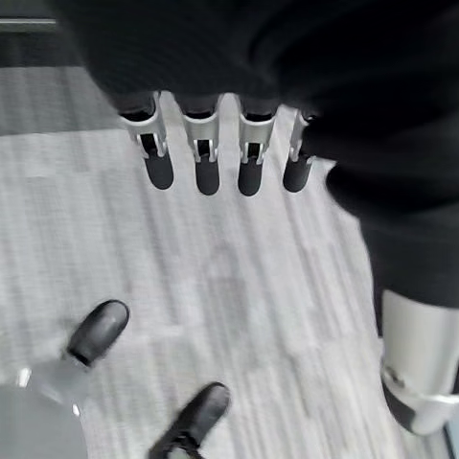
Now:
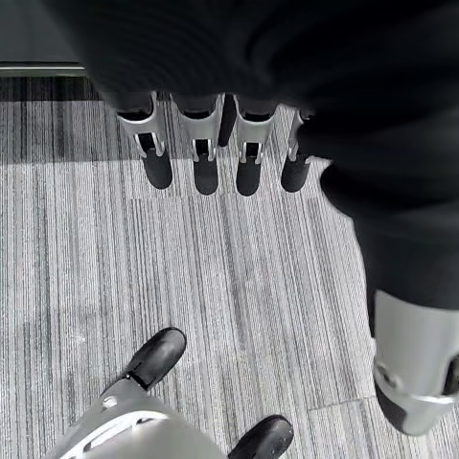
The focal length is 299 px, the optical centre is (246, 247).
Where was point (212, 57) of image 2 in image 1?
on the gripper
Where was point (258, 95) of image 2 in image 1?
on the gripper
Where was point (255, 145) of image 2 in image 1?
on the gripper
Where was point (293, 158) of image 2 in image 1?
on the gripper
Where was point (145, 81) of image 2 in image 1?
on the gripper
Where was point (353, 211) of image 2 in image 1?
on the gripper
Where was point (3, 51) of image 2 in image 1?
out of view
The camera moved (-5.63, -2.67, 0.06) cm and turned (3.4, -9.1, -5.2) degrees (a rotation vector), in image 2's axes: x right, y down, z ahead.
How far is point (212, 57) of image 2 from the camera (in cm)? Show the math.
In image 1: it moves with the camera, so can't triangulate
Estimated depth ≈ 6.2 cm
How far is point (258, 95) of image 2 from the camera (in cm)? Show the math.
In image 1: it moves with the camera, so can't triangulate
Estimated depth ≈ 7.3 cm
